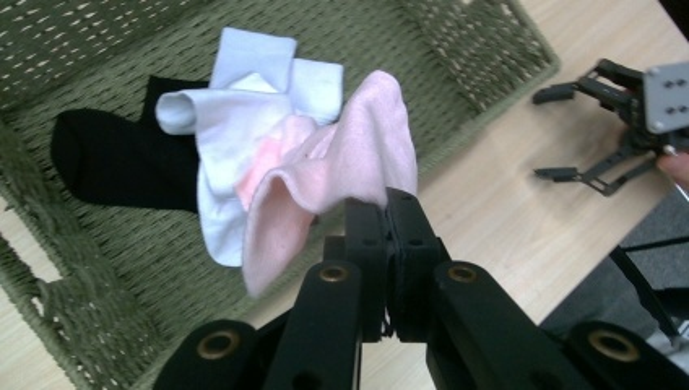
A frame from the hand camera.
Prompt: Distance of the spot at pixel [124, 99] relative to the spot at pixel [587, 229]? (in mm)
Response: 493 mm

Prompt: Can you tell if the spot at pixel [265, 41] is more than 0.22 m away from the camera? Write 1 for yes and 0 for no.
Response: 1

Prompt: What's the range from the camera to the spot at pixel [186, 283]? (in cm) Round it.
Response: 31 cm

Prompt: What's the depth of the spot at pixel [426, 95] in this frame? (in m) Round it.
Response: 0.37 m

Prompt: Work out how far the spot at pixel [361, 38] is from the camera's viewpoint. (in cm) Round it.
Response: 36 cm

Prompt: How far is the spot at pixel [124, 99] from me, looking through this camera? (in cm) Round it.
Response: 32 cm

